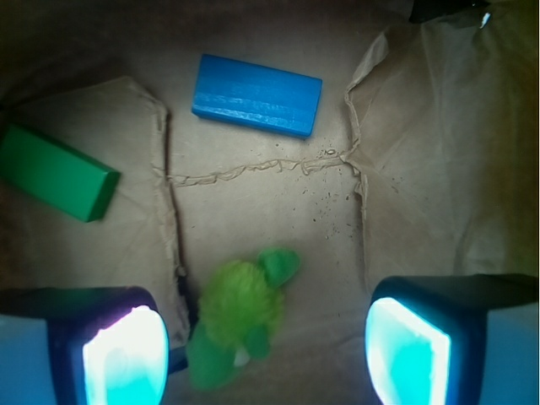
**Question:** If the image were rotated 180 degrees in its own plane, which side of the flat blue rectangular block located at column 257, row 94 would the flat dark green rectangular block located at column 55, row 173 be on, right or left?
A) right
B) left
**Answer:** A) right

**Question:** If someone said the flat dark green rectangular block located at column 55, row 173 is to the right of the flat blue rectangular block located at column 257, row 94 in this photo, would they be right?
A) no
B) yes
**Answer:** A) no

